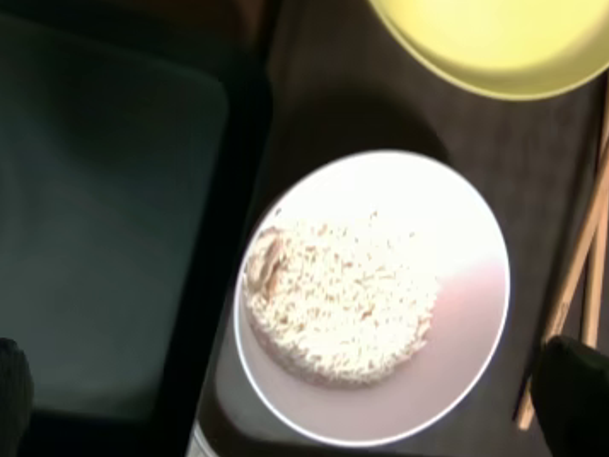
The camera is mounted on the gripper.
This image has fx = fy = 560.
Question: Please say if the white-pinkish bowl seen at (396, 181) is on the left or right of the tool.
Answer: Right

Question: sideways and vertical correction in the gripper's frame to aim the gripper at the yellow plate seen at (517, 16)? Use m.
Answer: Right 0.121 m, up 0.020 m

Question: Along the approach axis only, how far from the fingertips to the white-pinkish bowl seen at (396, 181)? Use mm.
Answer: 154 mm

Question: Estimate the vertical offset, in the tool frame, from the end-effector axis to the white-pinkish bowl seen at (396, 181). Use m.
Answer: Down 0.043 m

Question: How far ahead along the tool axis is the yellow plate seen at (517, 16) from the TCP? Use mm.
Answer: 213 mm

